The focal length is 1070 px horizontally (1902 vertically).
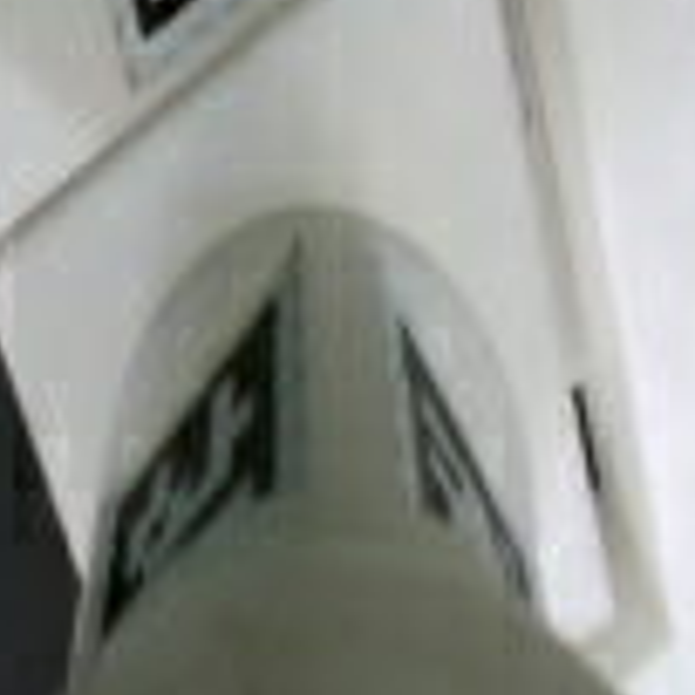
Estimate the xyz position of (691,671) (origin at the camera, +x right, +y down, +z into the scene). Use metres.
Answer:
(0.056, 0.030, 0.181)

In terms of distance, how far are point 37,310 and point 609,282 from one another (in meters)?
0.087

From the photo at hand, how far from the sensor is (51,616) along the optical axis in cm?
19.0

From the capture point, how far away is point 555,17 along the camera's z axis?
0.153 meters

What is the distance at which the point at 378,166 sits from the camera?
114 millimetres

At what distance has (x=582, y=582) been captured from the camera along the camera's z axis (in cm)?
13.2

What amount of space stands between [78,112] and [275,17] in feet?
0.153

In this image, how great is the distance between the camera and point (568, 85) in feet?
0.509

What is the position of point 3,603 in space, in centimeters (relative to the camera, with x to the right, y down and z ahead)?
(-6.2, 2.6, 18.7)

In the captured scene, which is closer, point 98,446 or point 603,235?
point 98,446

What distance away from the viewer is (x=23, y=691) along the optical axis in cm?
19.2

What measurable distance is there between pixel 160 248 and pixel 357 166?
0.021 meters

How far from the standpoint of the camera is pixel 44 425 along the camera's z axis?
0.114 m

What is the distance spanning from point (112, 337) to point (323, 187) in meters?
0.024

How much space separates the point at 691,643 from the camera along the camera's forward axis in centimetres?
18.0

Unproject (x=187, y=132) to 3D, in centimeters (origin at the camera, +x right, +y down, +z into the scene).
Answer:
(-1.6, -1.2, 10.9)

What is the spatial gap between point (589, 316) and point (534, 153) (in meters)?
0.018

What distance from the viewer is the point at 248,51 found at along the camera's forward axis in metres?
0.109

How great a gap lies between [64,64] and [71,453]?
4.4cm
